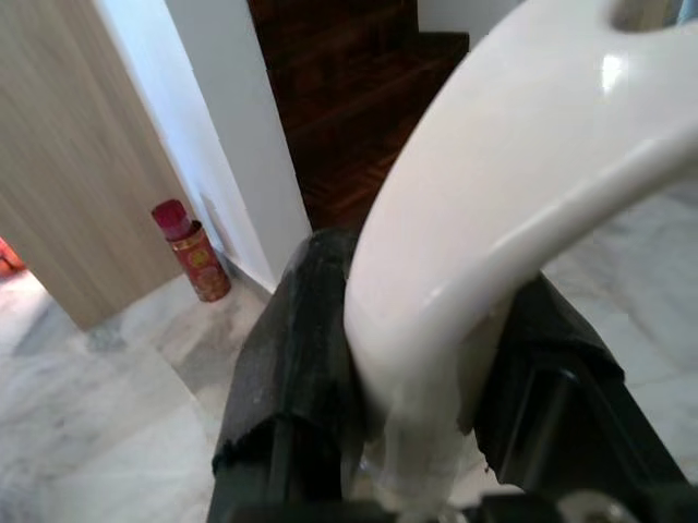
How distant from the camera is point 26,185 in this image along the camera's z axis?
1.035 meters

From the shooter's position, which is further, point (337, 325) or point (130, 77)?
point (130, 77)

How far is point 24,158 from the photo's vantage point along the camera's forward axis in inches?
39.83

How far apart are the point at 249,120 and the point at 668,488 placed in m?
0.917

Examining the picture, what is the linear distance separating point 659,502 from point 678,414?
950 mm

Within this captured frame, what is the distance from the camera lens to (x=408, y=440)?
0.229 ft

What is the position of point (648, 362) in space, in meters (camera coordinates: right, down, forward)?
(0.587, 0.211, 0.875)

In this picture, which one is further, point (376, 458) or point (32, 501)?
point (32, 501)

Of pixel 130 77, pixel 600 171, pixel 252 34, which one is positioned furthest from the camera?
pixel 130 77

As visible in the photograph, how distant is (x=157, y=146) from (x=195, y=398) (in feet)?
2.201

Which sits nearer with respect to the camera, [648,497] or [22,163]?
[648,497]

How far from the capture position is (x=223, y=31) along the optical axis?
80.8 cm

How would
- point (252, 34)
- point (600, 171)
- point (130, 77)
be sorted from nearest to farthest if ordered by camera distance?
point (600, 171) → point (252, 34) → point (130, 77)

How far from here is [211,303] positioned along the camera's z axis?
127.2cm

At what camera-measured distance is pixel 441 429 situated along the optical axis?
69 millimetres

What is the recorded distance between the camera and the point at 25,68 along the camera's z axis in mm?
948

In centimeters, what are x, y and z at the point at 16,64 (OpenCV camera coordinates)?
(-71.4, -40.7, 93.7)

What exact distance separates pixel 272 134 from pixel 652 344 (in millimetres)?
896

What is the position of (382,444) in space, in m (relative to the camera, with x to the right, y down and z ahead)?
(0.005, 0.030, 0.070)

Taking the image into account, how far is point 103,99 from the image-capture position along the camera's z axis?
3.495 feet

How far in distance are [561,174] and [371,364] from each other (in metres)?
0.037

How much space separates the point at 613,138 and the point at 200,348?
3.905ft

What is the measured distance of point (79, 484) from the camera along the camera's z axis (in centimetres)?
90.0
